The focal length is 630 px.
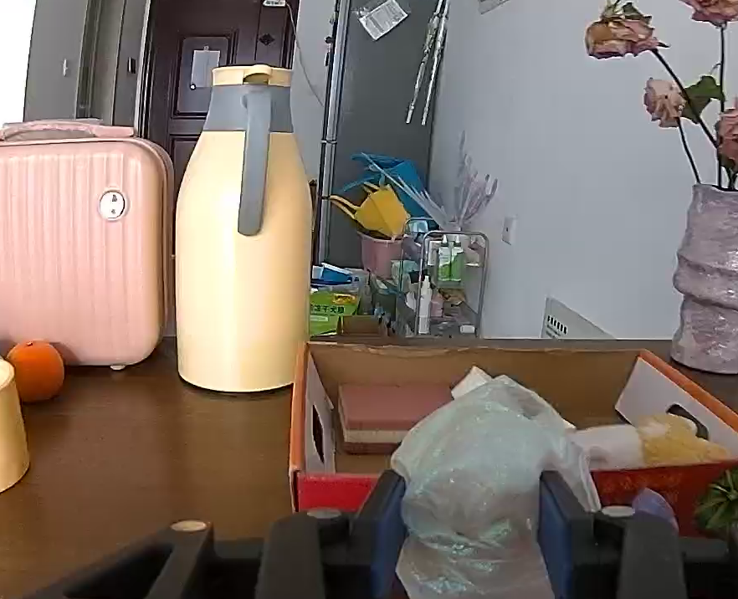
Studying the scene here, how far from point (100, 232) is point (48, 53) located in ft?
8.813

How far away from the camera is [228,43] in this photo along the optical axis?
14.993 feet

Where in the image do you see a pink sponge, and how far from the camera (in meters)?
(394, 408), 0.509 meters

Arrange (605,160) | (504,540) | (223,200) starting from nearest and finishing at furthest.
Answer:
(504,540) → (223,200) → (605,160)

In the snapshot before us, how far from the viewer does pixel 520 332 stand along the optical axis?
1.975 metres

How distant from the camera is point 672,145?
3.866 feet

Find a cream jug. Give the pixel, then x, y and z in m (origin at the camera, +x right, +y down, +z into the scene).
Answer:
(244, 241), at (-0.114, -0.053, 0.564)

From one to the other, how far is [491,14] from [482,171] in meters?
0.663

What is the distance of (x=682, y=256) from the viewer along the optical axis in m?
0.738

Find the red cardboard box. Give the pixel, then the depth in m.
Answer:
[335,491], 0.331 m

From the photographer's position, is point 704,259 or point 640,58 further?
point 640,58

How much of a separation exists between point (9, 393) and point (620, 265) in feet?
4.333

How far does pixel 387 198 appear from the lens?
2.860 m

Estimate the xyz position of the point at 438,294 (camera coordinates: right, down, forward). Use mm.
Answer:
(261, -17, 2342)

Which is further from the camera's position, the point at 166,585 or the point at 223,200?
the point at 223,200

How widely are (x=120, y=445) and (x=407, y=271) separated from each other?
2077 millimetres

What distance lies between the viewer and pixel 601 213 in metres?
1.491

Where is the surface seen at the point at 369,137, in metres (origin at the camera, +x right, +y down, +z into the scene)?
(-0.013, -0.841, 3.194)

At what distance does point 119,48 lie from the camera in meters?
3.896

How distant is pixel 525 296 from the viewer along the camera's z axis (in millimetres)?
1948
